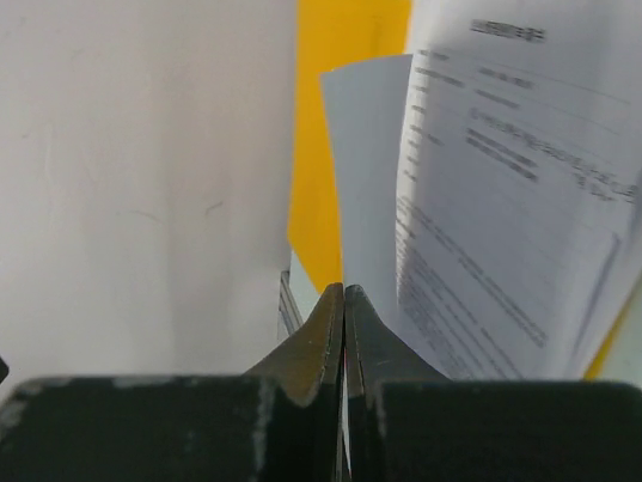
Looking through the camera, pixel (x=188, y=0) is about 58.1cm away.
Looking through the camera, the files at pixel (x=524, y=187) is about 22.2cm away.
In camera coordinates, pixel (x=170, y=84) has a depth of 62.1cm.
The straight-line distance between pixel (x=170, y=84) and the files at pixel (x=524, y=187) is 52.9cm.
